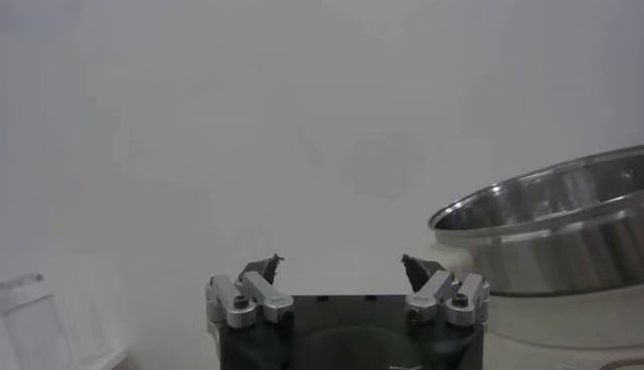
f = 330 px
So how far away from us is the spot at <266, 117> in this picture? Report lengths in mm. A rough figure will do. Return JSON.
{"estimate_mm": 660}
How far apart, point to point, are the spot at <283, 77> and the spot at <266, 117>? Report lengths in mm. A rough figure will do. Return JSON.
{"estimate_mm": 86}
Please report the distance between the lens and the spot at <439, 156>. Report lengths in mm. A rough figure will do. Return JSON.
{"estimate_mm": 711}
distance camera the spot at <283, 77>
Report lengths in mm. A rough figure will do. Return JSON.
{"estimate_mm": 662}
